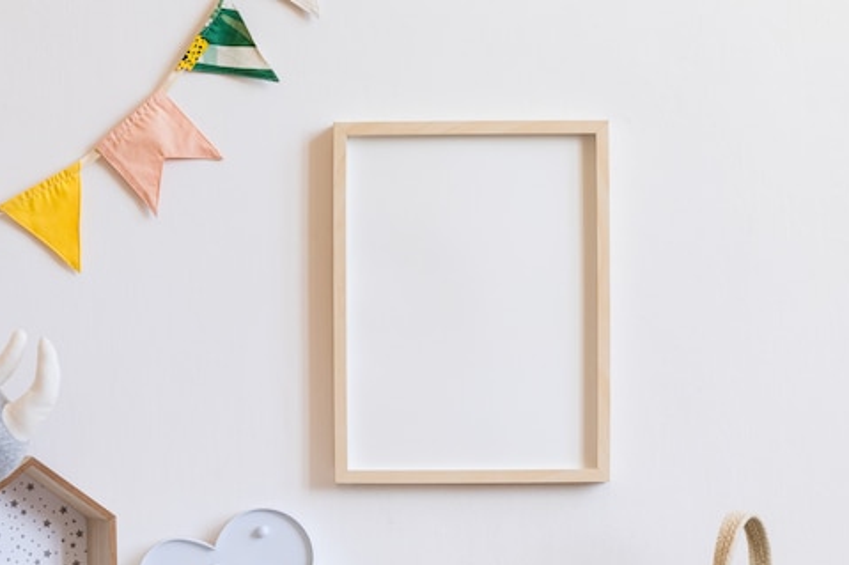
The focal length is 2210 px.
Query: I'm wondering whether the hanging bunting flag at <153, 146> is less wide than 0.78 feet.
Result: Yep.
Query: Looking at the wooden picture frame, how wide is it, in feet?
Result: Roughly 1.0 feet.
